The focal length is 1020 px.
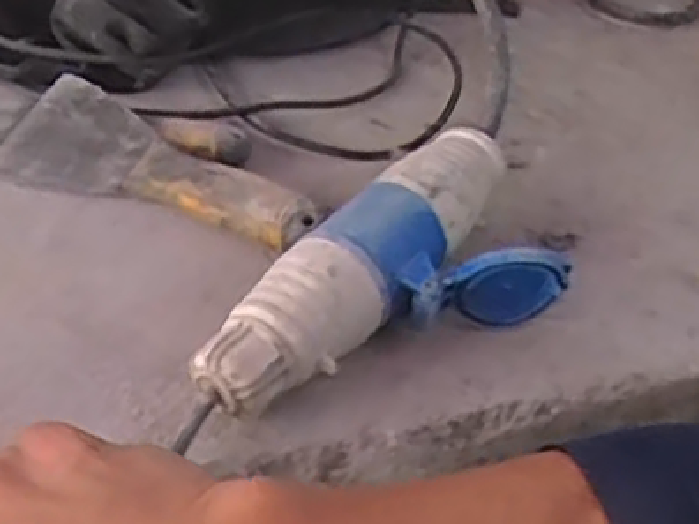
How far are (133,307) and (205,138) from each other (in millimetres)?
119

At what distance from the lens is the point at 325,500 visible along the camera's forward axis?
26.7cm

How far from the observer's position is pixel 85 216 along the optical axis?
1.659ft

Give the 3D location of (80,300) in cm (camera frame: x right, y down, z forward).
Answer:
(-11.9, 1.7, 45.3)

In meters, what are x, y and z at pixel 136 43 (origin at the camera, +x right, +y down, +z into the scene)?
(-0.123, -0.126, 0.589)

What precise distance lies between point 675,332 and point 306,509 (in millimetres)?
258

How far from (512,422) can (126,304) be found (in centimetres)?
17.7

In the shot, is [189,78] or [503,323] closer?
[503,323]

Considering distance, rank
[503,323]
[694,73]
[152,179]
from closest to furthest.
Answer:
[503,323], [152,179], [694,73]

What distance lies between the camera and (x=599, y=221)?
1.762 ft

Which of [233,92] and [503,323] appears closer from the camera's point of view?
[503,323]

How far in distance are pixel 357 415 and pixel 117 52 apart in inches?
11.58

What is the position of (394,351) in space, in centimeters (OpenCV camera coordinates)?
(1.9, 3.9, 43.6)

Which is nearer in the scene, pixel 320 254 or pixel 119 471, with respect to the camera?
pixel 119 471

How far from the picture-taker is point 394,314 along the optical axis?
16.85 inches

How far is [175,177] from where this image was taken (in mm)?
503

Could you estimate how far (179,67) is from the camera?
643 mm

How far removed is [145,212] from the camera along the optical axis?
507mm

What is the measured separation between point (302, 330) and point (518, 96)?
0.305 metres

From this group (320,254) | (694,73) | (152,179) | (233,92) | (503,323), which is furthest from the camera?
(694,73)

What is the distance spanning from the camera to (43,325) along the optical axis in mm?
439

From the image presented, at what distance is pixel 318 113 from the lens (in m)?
0.593

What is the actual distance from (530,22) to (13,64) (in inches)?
14.77
